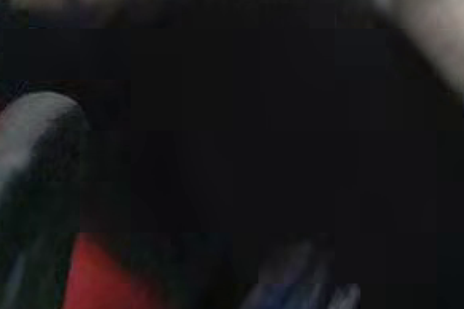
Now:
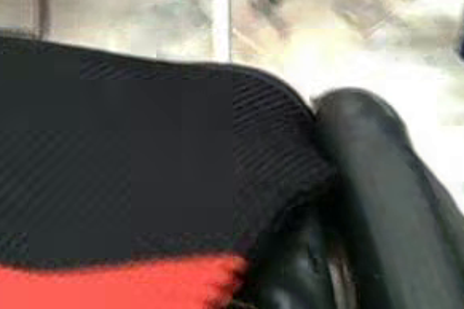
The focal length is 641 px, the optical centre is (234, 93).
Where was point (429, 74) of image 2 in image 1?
out of view
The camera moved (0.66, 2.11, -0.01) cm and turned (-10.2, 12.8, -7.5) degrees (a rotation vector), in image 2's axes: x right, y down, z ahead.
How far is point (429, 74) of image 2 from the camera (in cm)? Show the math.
In image 1: out of view, so can't triangulate
Depth ≈ 112.5 cm
